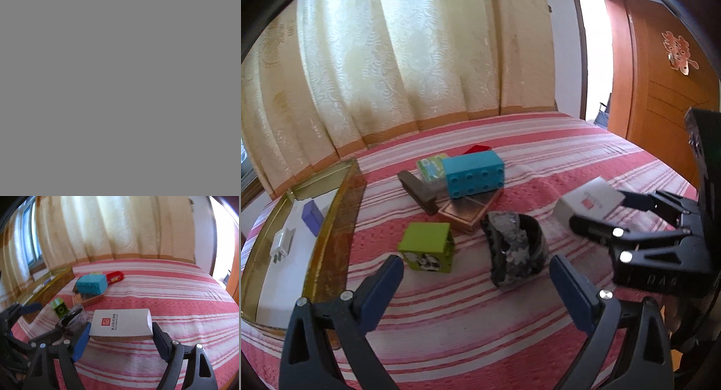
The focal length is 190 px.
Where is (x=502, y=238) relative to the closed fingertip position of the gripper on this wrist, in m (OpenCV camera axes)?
(0.021, -0.009, 0.012)

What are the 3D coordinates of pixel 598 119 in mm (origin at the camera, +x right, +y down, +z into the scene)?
(2575, -1801, 2914)

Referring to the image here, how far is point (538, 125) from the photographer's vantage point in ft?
1.47

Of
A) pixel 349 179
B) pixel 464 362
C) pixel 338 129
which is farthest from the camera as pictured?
pixel 338 129

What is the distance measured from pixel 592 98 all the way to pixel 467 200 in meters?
4.21

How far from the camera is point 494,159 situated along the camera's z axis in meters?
0.20

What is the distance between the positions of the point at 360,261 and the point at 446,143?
300 millimetres

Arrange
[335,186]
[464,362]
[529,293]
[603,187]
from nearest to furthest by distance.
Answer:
[464,362], [529,293], [603,187], [335,186]

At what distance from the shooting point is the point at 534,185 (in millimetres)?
236

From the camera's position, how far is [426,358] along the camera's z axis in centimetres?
9.3

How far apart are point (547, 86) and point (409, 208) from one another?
63.1cm

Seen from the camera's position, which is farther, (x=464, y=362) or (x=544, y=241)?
(x=544, y=241)

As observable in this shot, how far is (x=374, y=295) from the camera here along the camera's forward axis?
7.0cm

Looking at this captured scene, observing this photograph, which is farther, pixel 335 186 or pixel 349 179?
pixel 335 186

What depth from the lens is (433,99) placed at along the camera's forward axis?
1.426 ft

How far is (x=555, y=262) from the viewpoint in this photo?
10.0cm

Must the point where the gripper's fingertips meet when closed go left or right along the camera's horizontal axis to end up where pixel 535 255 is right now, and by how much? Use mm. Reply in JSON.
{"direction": "right", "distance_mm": 43}

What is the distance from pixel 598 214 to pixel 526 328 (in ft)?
0.36

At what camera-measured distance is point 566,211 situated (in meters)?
0.15

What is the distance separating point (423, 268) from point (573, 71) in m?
0.92

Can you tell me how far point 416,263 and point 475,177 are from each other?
4.04 inches

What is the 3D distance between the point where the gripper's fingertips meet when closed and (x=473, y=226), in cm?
4.6

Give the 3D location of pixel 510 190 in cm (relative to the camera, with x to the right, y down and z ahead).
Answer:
(4.4, -1.9, 23.3)

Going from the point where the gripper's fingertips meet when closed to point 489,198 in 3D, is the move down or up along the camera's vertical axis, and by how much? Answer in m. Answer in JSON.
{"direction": "up", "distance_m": 0.042}

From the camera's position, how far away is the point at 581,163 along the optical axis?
0.911 ft

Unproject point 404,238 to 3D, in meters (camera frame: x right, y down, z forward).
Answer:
(-0.060, 0.028, 0.145)

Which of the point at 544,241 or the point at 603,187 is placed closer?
the point at 544,241
